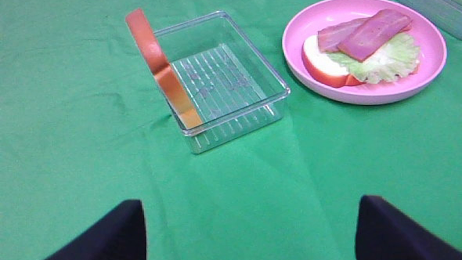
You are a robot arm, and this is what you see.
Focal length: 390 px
The TCP must translate sideways to align with the bread located at <319, 64>, by 9.7 cm right.
Relative to the end effector, the plate located at <368, 95> falls on the right.
The depth of the bread located at <319, 64> is 50.1 cm.
